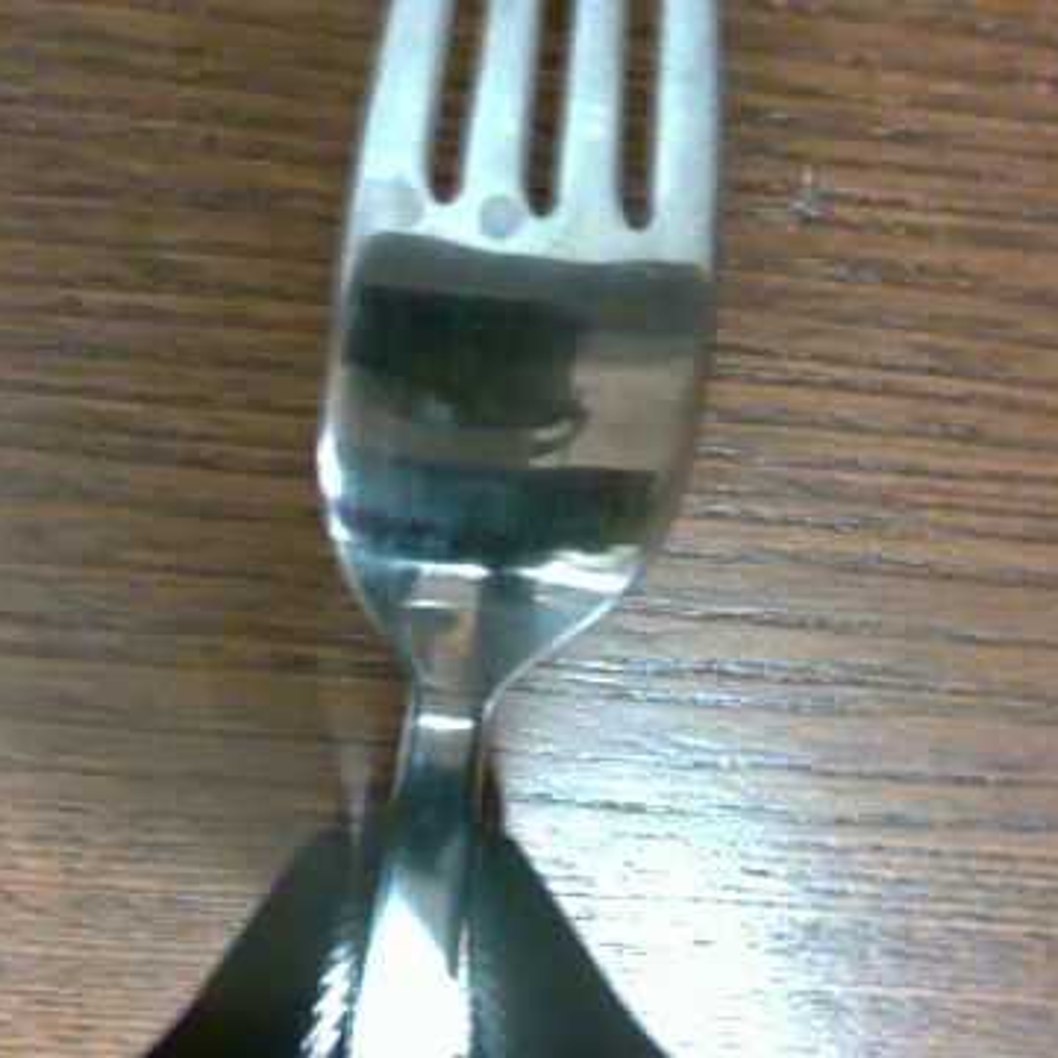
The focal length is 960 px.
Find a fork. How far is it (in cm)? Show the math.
Position in the image: (518, 368)
Edges: (325, 504), (658, 543)
Span in the image = sqrt((658 - 325)**2 + (543 - 504)**2) = 335 px
Actual span ~ 2.9 cm
Distance = focal length * actual span / span in the image = 960 * 2.9 / 335 = 8.3 cm
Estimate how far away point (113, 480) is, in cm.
8.4
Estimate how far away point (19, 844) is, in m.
0.10
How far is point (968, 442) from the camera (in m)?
0.09
